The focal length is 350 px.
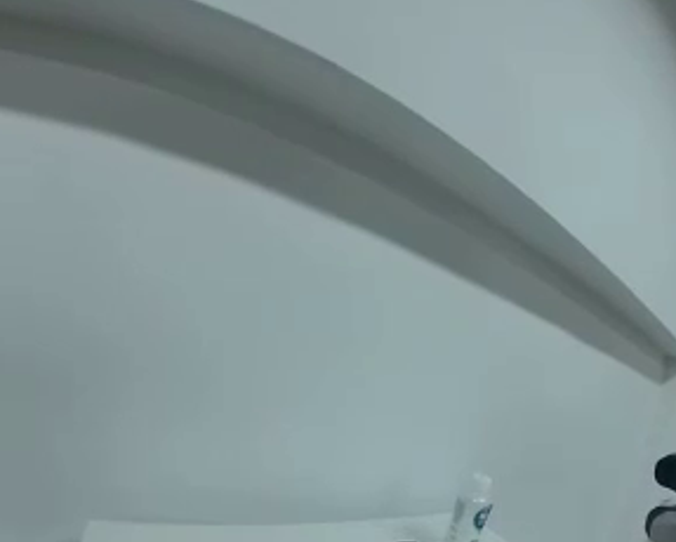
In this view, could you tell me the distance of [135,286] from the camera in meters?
0.549

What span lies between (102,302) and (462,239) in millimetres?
694

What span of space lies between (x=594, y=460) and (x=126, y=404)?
149.5cm

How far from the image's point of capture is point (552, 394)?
88.4 cm

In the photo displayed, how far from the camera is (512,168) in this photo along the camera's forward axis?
634mm

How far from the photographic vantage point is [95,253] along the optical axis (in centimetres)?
53.2

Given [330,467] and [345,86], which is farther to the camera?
[330,467]

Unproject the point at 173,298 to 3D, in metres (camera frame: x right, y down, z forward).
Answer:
(-0.262, 0.034, 0.566)

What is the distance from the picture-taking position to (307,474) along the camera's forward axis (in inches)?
24.04

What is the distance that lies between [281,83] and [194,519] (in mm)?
751

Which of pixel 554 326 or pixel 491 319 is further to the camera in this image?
pixel 554 326

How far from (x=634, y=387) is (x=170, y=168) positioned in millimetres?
1713

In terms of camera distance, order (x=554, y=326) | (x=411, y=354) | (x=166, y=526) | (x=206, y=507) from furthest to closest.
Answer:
(x=554, y=326), (x=411, y=354), (x=206, y=507), (x=166, y=526)

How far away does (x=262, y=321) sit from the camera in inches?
24.13

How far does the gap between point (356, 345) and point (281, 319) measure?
15.2 cm

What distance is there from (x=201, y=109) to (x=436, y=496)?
3.069ft

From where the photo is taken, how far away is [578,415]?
941mm

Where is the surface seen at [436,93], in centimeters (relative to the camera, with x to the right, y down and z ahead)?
(15.0, -30.1, 57.7)

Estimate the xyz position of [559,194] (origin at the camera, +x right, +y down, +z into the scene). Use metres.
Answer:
(0.461, -0.189, 0.690)

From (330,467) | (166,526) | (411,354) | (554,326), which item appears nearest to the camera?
(166,526)

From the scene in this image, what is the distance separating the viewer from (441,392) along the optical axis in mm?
736

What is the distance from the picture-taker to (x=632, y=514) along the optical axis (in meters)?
1.147

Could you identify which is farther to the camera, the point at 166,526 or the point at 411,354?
the point at 411,354
